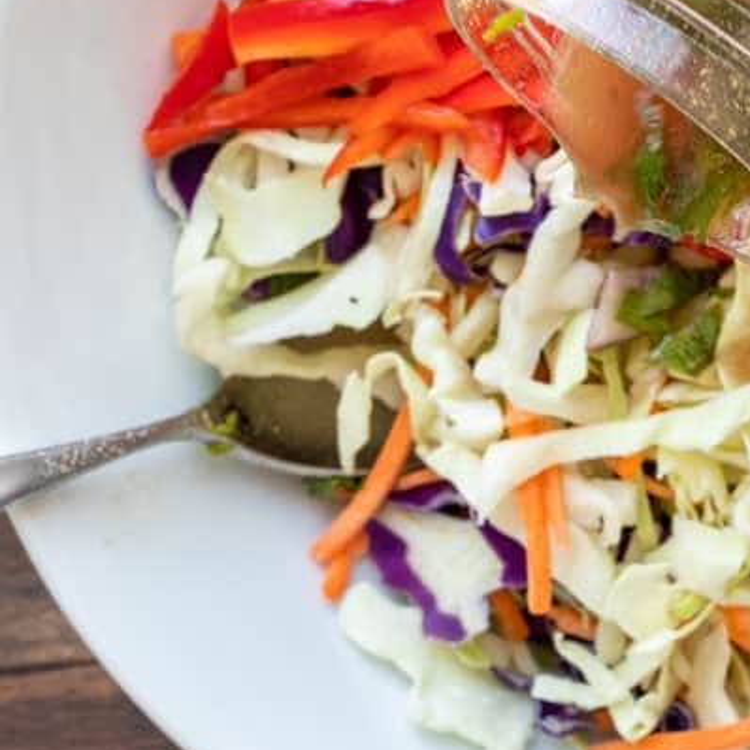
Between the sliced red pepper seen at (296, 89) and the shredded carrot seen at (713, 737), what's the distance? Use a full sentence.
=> A string stretched from the sliced red pepper seen at (296, 89) to the shredded carrot seen at (713, 737) would measure 5.2 in.
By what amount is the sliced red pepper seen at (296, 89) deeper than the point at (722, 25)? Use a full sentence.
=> Depth-wise, the sliced red pepper seen at (296, 89) exceeds the point at (722, 25) by 3.4 in.
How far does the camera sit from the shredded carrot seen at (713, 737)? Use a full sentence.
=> Judging by eye, the shredded carrot seen at (713, 737) is 19.5 in from the camera.
